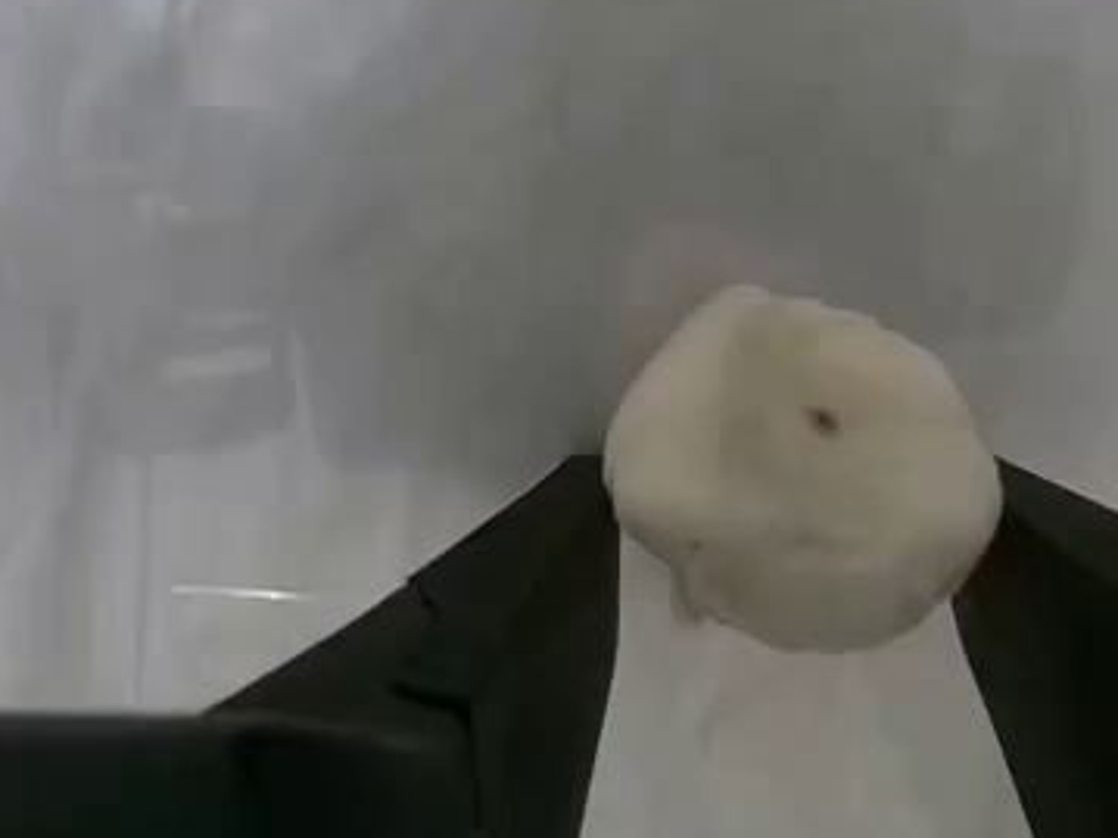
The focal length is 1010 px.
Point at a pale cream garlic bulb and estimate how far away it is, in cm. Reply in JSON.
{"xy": [795, 459], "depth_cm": 8.6}
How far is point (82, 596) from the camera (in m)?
0.102
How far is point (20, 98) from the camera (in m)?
0.083
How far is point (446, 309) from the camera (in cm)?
9.6
